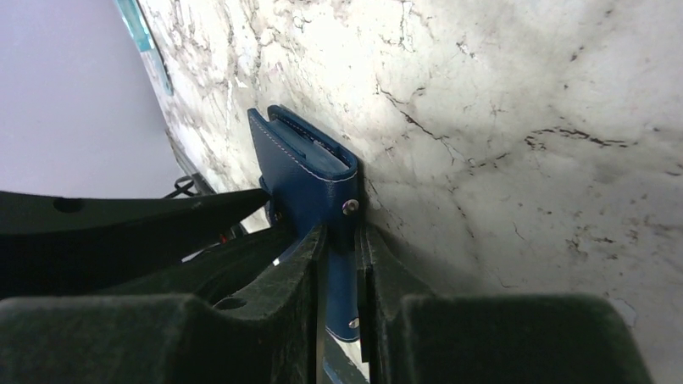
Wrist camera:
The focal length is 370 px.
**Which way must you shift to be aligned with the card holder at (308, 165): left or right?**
Left, no doubt.

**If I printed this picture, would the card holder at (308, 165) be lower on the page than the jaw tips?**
No.

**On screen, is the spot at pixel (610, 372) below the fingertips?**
Yes.

